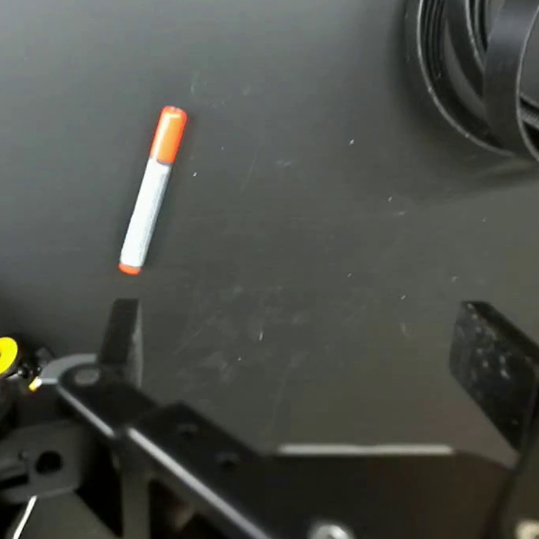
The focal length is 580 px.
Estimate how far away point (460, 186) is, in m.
0.465
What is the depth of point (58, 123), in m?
0.411
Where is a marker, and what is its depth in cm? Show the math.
Location: (151, 190)
Edges: (127, 274), (176, 107)
Apparent span = sqrt((176 - 127)^2 + (274 - 107)^2) = 174 px
True span ≈ 13.2 cm
Distance from the camera = focal length * true span / apparent span = 580 * 13.2 / 174 = 44.0 cm
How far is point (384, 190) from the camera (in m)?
0.459
